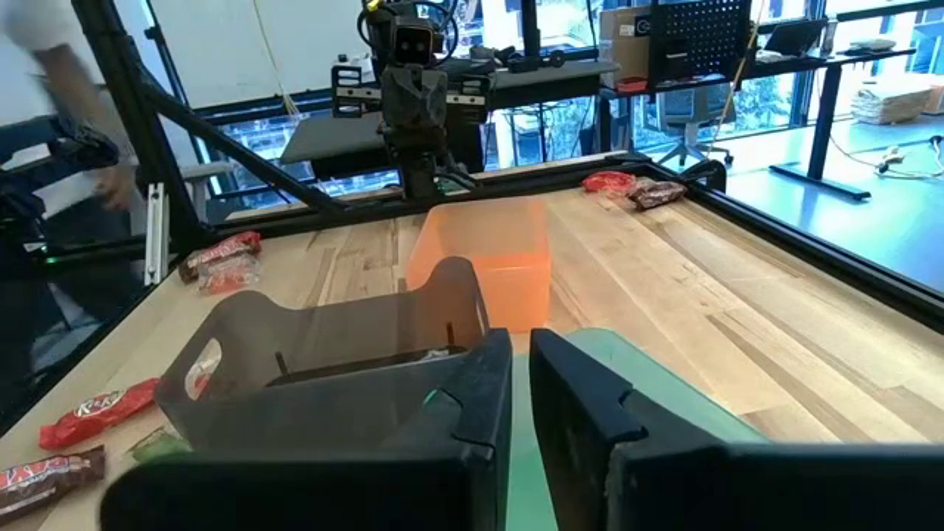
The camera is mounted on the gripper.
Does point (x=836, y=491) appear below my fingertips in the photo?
yes
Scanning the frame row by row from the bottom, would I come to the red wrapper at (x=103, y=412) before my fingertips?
yes
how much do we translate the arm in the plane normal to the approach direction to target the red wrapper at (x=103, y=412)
left 29.8 cm and down 17.3 cm
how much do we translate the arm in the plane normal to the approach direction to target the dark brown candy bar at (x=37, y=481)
left 29.3 cm and down 17.7 cm
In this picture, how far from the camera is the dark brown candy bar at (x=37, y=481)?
30.2 cm
